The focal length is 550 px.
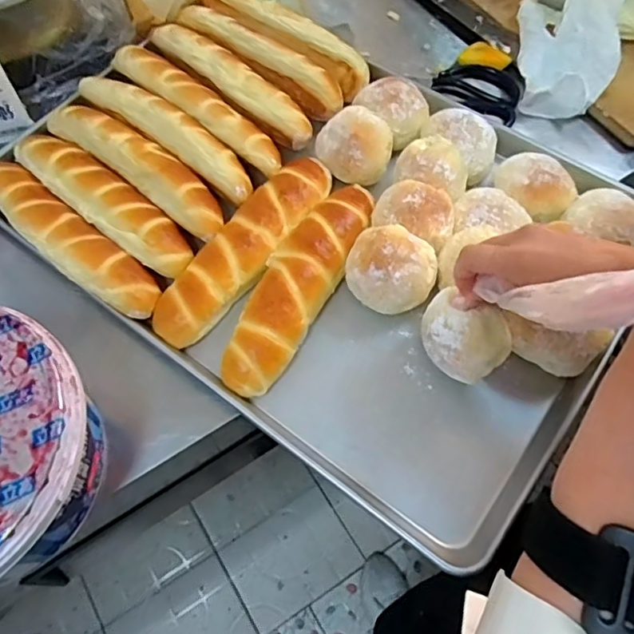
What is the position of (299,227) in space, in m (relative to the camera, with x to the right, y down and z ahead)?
(-0.016, -0.082, 0.508)

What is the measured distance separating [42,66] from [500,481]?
25.24 inches

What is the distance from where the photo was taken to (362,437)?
46.5 centimetres

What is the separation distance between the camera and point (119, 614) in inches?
42.71

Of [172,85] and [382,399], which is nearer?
[382,399]

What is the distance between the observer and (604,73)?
0.607 metres

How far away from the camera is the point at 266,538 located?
1163 mm

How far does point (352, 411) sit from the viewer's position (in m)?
0.472

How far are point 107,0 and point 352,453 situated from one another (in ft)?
1.699

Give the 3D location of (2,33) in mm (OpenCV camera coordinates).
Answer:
(-334, -301, 588)

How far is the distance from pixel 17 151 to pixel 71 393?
30.8 centimetres

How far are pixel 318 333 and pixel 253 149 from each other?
194 mm

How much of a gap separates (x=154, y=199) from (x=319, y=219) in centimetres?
15.8

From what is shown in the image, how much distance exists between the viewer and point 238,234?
506 mm

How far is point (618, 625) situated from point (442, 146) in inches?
17.45

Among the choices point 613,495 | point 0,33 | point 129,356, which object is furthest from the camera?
point 0,33

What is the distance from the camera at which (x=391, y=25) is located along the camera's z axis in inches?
27.09

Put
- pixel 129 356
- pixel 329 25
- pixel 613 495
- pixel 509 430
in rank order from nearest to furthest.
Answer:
1. pixel 613 495
2. pixel 509 430
3. pixel 129 356
4. pixel 329 25

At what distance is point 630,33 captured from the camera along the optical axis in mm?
624

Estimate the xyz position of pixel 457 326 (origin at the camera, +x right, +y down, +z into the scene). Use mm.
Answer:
(110, 8, 435)

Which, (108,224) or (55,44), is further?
(55,44)

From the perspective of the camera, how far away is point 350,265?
493 millimetres
